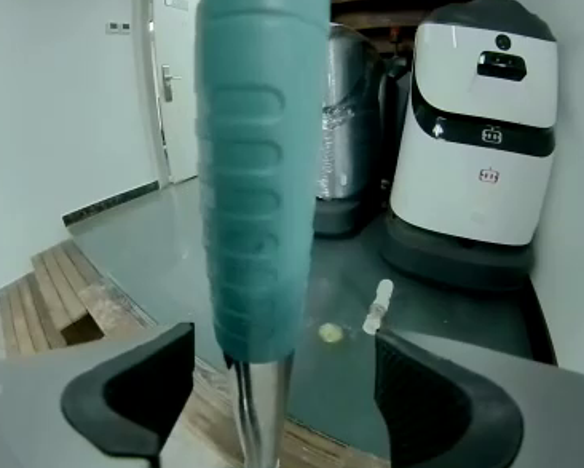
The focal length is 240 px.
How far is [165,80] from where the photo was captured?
5.623ft

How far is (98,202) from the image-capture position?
162.9 cm

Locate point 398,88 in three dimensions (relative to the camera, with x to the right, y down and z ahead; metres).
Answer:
(0.726, -0.963, 1.375)

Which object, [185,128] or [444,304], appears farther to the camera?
[185,128]

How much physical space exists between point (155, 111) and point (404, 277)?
88.52 inches

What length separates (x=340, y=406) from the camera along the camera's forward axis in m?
0.575

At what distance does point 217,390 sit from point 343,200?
3.108 ft

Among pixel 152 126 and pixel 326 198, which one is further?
pixel 152 126

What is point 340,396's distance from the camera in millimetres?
599

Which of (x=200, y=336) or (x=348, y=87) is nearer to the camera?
(x=200, y=336)

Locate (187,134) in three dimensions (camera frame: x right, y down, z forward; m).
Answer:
(-1.033, -0.963, 2.124)

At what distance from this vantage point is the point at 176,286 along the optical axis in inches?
38.82

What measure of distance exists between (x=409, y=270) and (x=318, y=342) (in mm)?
459

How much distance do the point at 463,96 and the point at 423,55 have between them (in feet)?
0.724

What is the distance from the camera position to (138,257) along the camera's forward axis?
3.824ft

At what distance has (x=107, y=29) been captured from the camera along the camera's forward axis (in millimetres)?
1166

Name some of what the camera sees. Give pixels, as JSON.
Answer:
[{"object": "mop", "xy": [260, 131]}]

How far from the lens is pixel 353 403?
580 millimetres
